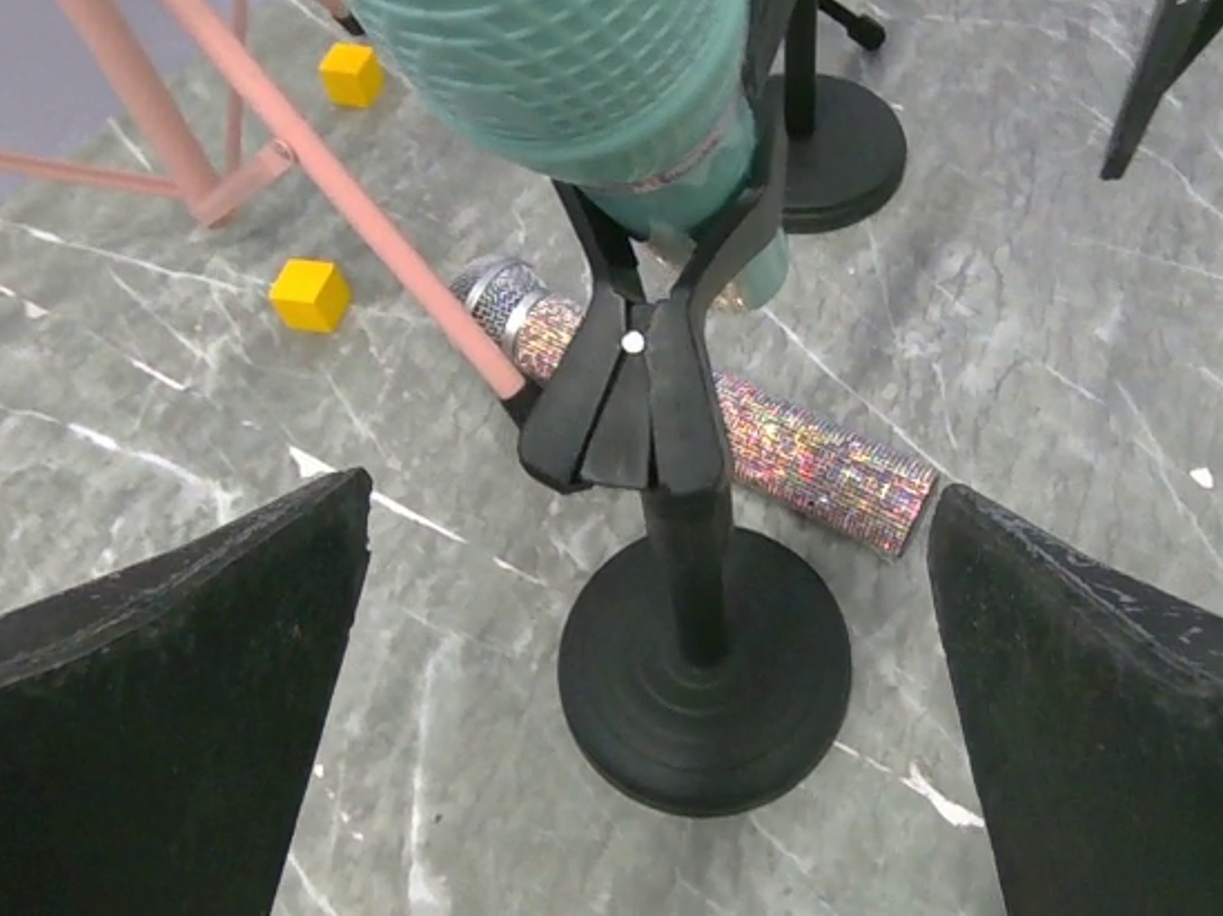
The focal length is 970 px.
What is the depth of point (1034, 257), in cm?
47.6
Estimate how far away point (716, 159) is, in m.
0.156
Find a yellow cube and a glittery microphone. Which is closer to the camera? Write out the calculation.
Yellow cube: at (310, 293), depth ≈ 45.8 cm
Glittery microphone: at (829, 471), depth ≈ 37.4 cm
Compare the depths: 37.4 < 45.8
Closer to the camera: glittery microphone
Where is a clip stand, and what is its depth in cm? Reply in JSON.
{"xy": [705, 649], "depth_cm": 33.6}
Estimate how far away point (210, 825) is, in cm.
10.1
